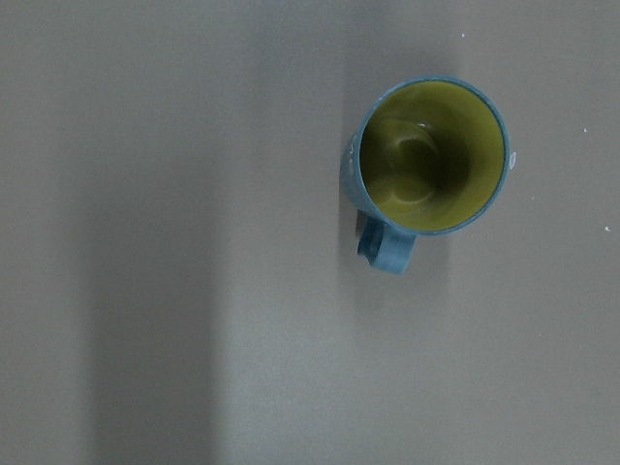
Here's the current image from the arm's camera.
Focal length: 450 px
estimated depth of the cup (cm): 33
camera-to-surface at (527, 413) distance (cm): 35
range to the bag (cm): No bag in view
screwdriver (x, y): Can't see any screwdriver
